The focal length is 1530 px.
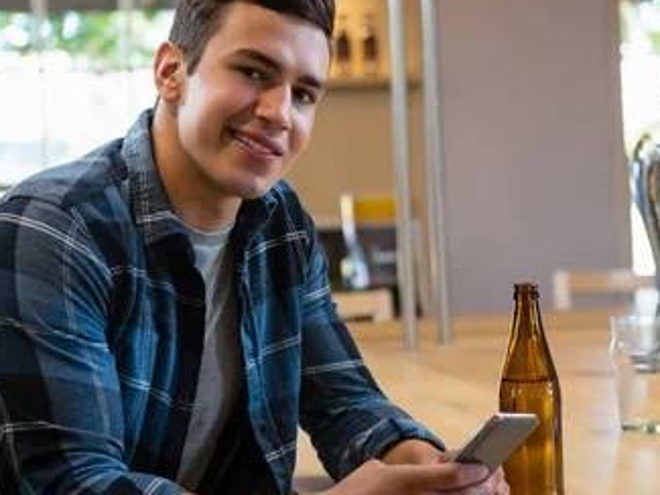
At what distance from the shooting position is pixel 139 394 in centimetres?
138

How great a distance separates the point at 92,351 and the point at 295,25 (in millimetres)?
368

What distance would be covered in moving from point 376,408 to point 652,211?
684mm

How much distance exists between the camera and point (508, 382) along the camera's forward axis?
4.37 feet

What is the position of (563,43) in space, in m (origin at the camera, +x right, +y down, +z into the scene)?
(0.88, -0.77, 5.71)

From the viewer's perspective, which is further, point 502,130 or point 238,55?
point 502,130

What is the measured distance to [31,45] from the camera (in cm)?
530

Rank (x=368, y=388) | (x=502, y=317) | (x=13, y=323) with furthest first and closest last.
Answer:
1. (x=502, y=317)
2. (x=368, y=388)
3. (x=13, y=323)

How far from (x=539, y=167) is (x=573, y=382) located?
12.2 ft

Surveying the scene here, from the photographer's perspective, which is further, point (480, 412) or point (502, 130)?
point (502, 130)

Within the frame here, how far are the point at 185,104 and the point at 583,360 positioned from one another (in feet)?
3.35

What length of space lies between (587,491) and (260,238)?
0.43 m

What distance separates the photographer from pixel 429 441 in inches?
57.4

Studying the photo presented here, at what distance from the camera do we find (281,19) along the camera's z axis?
141 cm

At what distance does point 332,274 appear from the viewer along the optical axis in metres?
5.22

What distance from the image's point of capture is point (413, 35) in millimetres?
5310

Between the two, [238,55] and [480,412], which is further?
[480,412]

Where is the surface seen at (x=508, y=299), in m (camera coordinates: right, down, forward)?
(0.67, 0.19, 5.70)

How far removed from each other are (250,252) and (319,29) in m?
0.24

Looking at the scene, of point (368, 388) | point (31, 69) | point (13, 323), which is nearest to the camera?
point (13, 323)

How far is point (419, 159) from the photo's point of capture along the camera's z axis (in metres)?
5.26

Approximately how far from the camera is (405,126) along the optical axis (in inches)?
99.3

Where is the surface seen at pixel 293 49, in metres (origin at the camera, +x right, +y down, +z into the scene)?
(-0.03, -0.18, 1.42)
